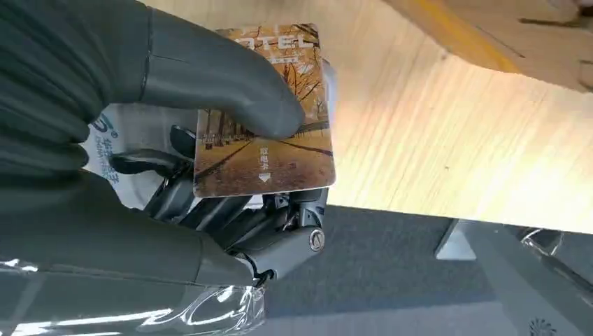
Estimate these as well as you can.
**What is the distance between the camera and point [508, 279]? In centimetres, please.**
121.2 centimetres

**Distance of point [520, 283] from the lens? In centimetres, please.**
116.6 centimetres

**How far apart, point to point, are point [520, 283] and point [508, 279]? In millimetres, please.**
50 millimetres

